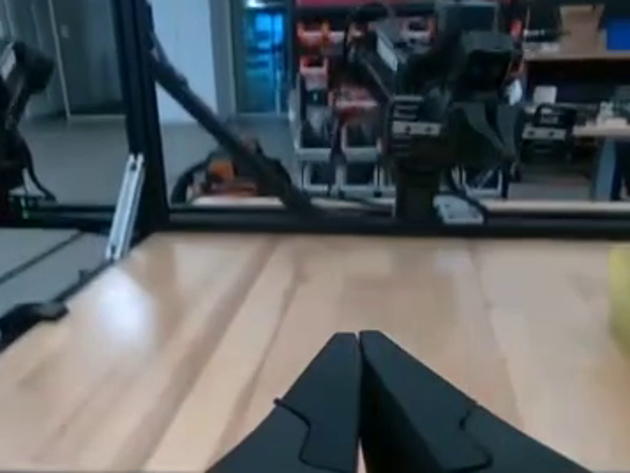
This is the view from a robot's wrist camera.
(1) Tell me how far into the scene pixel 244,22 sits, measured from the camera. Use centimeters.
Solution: Approximately 442.4 centimetres.
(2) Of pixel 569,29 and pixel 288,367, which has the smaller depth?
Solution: Pixel 288,367.
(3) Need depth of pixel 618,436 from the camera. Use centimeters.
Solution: Approximately 36.2 centimetres.
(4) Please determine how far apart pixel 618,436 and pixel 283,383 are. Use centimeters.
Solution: Approximately 22.6 centimetres.
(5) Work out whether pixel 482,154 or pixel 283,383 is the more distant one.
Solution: Pixel 482,154.
